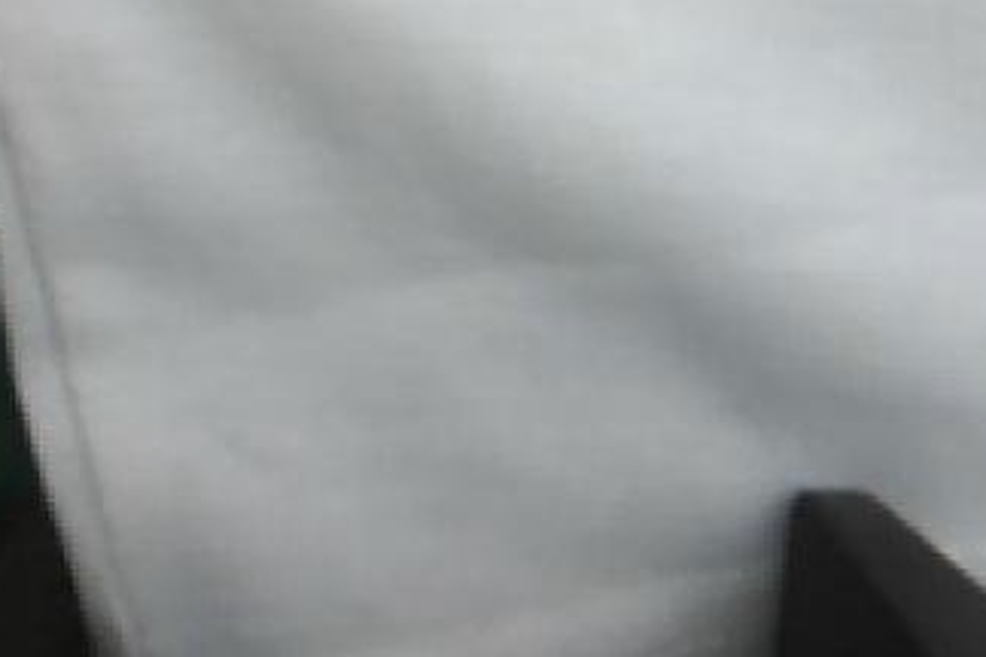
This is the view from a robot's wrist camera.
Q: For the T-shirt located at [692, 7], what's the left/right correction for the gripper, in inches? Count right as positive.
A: 0.7
